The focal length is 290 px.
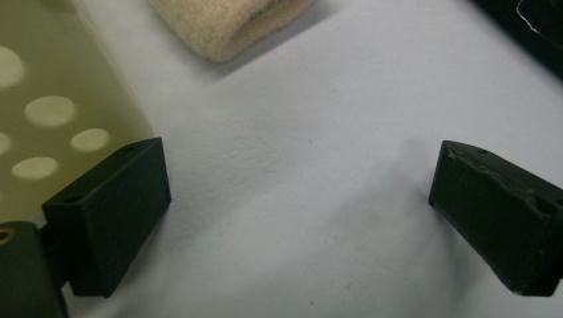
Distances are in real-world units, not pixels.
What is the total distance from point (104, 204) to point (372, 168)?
82 millimetres

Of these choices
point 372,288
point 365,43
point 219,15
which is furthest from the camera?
point 365,43

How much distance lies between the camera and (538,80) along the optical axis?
12.3 cm

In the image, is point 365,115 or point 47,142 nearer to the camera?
point 47,142

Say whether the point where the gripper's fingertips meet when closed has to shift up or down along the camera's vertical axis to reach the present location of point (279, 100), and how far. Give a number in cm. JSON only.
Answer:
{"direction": "up", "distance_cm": 2.6}

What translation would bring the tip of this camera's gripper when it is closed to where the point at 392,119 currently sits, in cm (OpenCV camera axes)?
(3.3, -1.7, 0.1)

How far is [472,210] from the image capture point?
0.071 m

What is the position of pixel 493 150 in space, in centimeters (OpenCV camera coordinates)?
(8.0, -0.3, 10.8)

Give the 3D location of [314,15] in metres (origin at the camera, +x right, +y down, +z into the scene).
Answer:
(0.015, -0.068, 0.135)

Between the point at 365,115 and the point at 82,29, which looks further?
the point at 365,115

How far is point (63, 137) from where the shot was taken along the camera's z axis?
7.3 cm

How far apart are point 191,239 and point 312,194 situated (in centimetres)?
4.2

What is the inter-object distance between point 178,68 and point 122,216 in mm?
74

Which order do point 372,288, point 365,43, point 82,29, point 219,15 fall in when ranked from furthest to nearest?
point 365,43 > point 219,15 > point 372,288 > point 82,29

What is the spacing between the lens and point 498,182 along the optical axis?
0.203 feet

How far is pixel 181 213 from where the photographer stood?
96 millimetres

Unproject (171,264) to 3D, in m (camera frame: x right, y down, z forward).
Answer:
(-0.034, 0.033, 0.089)

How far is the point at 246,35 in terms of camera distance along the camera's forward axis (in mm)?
117

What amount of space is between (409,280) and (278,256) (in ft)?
0.135

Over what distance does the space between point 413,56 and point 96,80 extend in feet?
0.396

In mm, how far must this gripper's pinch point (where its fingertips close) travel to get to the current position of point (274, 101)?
28

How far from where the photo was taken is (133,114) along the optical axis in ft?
0.283

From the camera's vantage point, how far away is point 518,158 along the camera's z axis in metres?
0.107

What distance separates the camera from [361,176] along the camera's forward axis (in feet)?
0.335

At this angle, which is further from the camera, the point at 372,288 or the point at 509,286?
the point at 372,288

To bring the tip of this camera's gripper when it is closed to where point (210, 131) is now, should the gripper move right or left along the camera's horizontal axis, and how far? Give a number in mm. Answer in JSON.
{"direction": "left", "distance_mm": 37}

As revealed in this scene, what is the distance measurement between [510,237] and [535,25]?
0.435 ft
